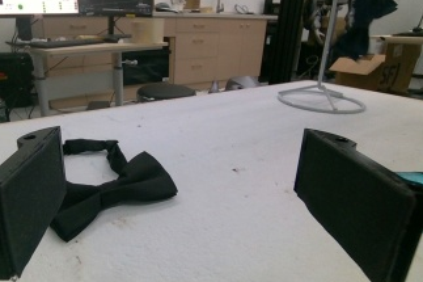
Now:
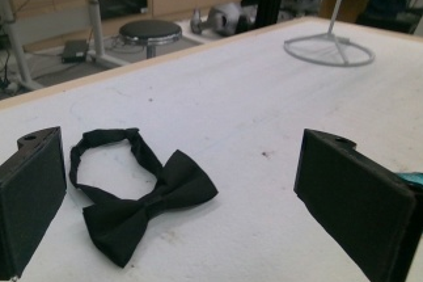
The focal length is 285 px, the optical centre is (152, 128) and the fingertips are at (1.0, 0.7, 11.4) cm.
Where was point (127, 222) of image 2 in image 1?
[79, 204]
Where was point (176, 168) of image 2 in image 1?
[139, 165]
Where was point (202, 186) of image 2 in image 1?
[162, 184]
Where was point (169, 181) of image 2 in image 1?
[130, 175]
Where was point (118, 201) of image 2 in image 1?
[76, 187]
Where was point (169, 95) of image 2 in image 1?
[158, 123]
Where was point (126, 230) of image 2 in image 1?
[76, 211]
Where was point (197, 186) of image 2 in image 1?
[156, 183]
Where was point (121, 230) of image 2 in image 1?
[71, 210]
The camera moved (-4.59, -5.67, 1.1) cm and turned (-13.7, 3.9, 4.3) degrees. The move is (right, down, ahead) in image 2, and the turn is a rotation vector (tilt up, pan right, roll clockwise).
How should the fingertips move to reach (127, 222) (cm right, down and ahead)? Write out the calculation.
Same point in image 1: (79, 204)
Lens distortion: small
Corrected for the turn = (79, 204) rotated by (13.7, -3.9, -4.3) degrees = (64, 141)
Shift in y = 141 - 222 = -81 px
Pixels from centre = 141 - 128 = 13 px
Depth = (focal length * move down - pixels from centre * move ahead) / shift = (285 * (-5.67) - 13 * 1.1) / (-81) = (-1615.95 - 14.3) / (-81) = -1630.25 / (-81) = 20.1 cm
Right of the camera = (x - centre x) * depth / focal length = (127 - 152) * 20.1 / 285 = -1.8 cm
Down from the camera = (y - centre y) * depth / focal length = (222 - 128) * 20.1 / 285 = 6.6 cm
Offset = (right, down, depth) - fingertips = (-1.8, 6.6, 20.1) - (1.0, 0.7, 11.4) = (-2.8, 5.9, 8.7) cm
Between the fingers? no
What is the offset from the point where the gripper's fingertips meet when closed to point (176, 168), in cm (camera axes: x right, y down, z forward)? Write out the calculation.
Same point in image 1: (139, 165)
Lens distortion: small
Corrected for the turn = (139, 165) rotated by (13.7, -3.9, -4.3) degrees = (120, 98)
Shift in y = 98 - 168 = -70 px
Pixels from centre = 98 - 128 = -30 px
Depth = (focal length * move down - pixels from centre * move ahead) / shift = (285 * (-5.67) - (-30) * 1.1) / (-70) = (-1615.95 - (-33)) / (-70) = -1582.95 / (-70) = 22.6 cm
Right of the camera = (x - centre x) * depth / focal length = (176 - 152) * 22.6 / 285 = 1.9 cm
Down from the camera = (y - centre y) * depth / focal length = (168 - 128) * 22.6 / 285 = 3.2 cm
Offset = (right, down, depth) - fingertips = (1.9, 3.2, 22.6) - (1.0, 0.7, 11.4) = (0.9, 2.5, 11.2) cm
Between the fingers? no
